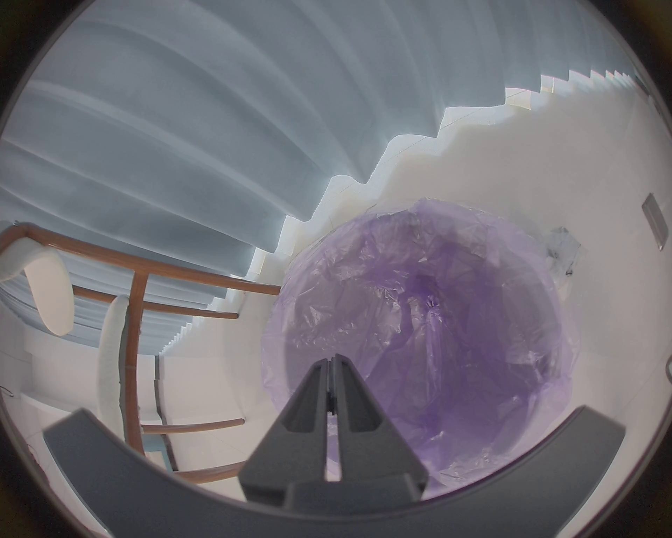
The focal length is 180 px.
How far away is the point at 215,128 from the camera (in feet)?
0.82

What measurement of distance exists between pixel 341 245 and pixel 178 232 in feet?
1.86

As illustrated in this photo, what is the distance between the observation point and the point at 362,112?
0.33m

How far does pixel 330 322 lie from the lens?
0.540 ft

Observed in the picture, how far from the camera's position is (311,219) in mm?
561

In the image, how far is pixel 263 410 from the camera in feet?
1.59

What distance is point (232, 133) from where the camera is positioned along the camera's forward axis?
278 millimetres

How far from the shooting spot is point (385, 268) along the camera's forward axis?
0.16m

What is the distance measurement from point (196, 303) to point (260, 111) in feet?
2.84

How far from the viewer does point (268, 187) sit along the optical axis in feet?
1.27

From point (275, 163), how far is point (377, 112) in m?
0.27

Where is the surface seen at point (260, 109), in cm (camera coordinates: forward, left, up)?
(28.3, 15.5, 33.2)

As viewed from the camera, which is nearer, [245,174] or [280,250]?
[245,174]

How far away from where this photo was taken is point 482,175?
0.969 ft

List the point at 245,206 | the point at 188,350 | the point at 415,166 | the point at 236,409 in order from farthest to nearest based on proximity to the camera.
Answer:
the point at 188,350, the point at 236,409, the point at 245,206, the point at 415,166

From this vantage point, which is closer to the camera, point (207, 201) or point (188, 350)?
point (207, 201)

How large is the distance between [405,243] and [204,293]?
2.766 feet

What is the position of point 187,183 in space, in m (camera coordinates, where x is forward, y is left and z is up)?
(0.334, 0.355, 0.206)

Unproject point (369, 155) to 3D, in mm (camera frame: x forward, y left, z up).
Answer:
(395, -83, 279)

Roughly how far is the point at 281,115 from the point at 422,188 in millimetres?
347

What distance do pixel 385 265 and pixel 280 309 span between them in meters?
0.11

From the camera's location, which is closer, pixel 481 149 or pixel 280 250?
pixel 481 149

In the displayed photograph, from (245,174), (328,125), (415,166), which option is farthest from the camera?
(415,166)
